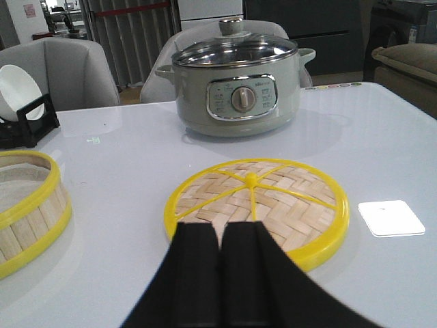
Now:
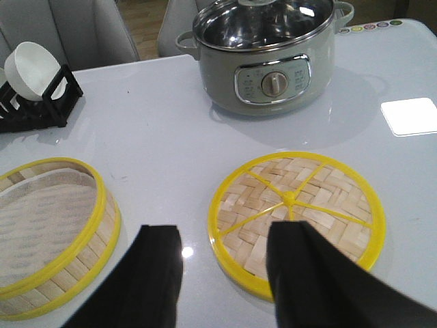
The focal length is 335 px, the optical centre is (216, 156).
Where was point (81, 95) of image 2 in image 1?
[57, 126]
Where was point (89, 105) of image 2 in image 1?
[63, 133]
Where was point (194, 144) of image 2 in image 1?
[162, 159]
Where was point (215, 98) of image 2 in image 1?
[188, 119]
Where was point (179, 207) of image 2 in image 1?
[137, 204]
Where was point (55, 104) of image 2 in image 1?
[29, 125]
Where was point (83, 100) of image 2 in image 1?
[58, 130]
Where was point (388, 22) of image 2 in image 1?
[350, 84]
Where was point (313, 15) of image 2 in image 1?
[279, 52]
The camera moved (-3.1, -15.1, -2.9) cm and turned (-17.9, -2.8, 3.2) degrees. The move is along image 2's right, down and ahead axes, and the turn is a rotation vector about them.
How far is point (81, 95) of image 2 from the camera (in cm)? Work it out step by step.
In image 1: (57, 126)
Lens distortion: small
With the camera's turn undone = (57, 126) rotated by (17.9, 2.8, -3.2) degrees = (61, 25)
Shift in y = 25 - 95 = -70 px
Pixels from centre = 25 - 156 = -131 px
Depth = (focal length * move down - pixels from centre * move ahead) / shift = (335 * (-15.1) - (-131) * (-2.9)) / (-70) = (-5058.5 - 379.9) / (-70) = -5438.4 / (-70) = 77.7 cm
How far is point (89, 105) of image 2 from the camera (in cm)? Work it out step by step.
In image 1: (63, 133)
Lens distortion: small
With the camera's turn undone = (63, 133) rotated by (17.9, 2.8, -3.2) degrees = (69, 33)
Shift in y = 33 - 105 = -72 px
Pixels from centre = 33 - 156 = -123 px
Depth = (focal length * move down - pixels from centre * move ahead) / shift = (335 * (-15.1) - (-123) * (-2.9)) / (-72) = (-5058.5 - 356.7) / (-72) = -5415.2 / (-72) = 75.2 cm
